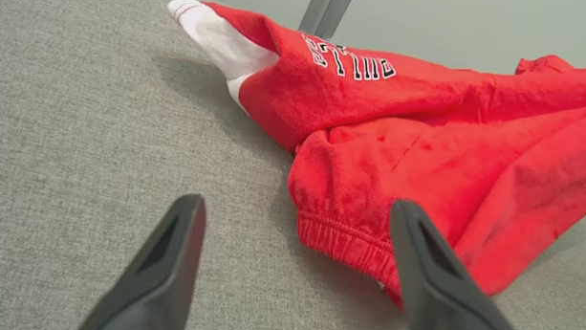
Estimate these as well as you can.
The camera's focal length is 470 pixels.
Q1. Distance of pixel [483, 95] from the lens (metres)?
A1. 0.307 metres

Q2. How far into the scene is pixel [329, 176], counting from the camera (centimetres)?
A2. 22.6 centimetres

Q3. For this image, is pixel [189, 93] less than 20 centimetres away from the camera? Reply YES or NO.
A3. NO

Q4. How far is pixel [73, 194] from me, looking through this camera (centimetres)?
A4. 20.2 centimetres

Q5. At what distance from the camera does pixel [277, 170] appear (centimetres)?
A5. 27.0 centimetres

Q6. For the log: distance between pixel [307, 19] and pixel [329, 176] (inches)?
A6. 23.8 inches

